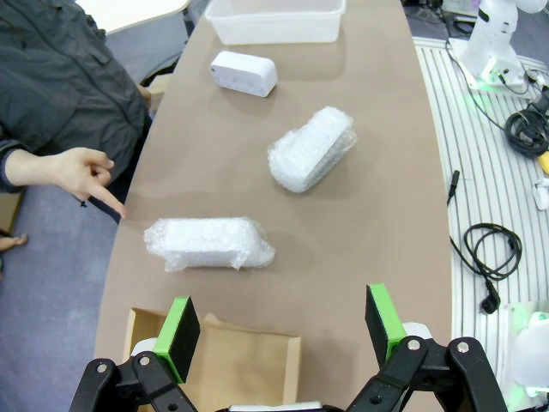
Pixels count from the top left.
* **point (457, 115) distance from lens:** 70.4 cm
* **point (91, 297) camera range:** 148.7 cm
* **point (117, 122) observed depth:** 68.4 cm
